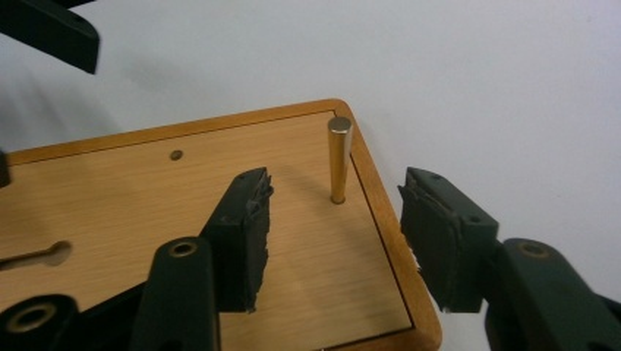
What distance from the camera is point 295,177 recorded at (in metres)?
0.133

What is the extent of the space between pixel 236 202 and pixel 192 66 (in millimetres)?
166

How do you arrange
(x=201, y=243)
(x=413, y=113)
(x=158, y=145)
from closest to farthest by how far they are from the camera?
1. (x=201, y=243)
2. (x=158, y=145)
3. (x=413, y=113)

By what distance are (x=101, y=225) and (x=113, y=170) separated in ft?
0.088

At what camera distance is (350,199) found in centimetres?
12.6

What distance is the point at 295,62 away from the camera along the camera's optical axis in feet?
0.695

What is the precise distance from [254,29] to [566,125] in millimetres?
208

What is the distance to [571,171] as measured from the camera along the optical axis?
157 mm

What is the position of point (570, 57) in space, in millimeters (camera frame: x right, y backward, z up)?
(173, -209, 79)

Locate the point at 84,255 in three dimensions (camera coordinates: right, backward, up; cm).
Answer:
(-8.3, -11.6, -2.9)

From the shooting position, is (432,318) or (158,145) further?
(158,145)

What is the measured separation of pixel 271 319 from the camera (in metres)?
0.102

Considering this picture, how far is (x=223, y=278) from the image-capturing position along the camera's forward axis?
2.80 inches

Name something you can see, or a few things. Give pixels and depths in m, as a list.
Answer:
- board [147,204]: 0.128 m

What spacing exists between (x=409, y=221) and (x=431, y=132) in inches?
3.83

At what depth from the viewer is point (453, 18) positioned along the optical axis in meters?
0.238

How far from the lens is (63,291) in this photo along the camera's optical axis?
0.357 feet

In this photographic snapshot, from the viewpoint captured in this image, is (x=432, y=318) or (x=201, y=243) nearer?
(x=201, y=243)
